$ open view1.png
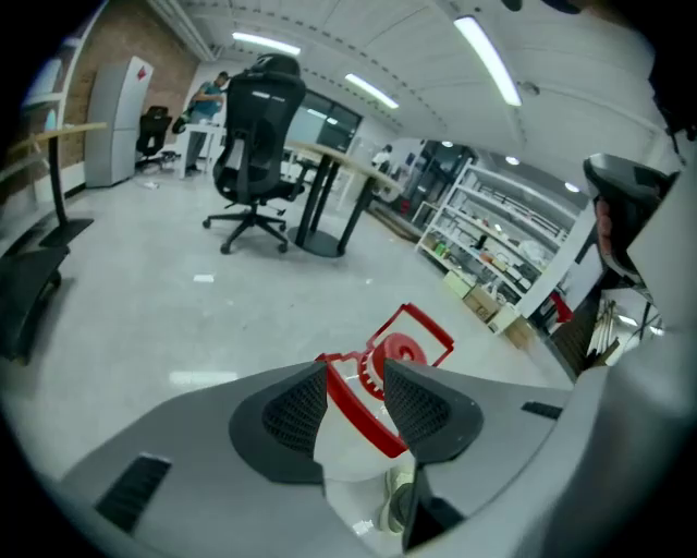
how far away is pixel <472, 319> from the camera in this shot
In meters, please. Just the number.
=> 1.70
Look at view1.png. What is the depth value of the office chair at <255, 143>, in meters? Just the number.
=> 0.67
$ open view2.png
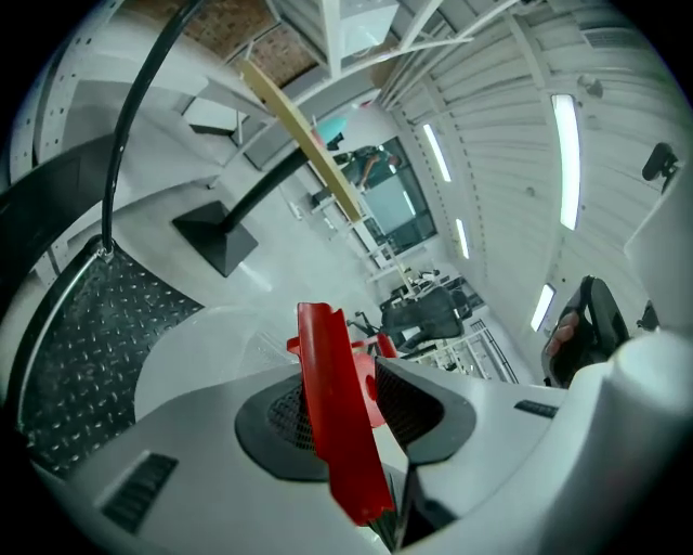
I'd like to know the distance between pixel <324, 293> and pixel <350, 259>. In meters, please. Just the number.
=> 1.68
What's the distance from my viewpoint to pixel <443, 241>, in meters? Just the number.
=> 5.79
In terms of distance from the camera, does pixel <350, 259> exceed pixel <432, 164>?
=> No
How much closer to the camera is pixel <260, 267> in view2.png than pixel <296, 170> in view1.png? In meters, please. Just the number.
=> 3.16
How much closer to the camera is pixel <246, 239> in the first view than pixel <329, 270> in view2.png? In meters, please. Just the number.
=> 0.98
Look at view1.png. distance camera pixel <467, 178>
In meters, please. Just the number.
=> 6.54
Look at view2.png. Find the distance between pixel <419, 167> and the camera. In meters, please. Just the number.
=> 4.28
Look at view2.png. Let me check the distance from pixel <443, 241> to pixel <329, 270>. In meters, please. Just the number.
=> 5.52
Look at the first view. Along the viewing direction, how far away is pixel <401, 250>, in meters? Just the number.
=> 2.64
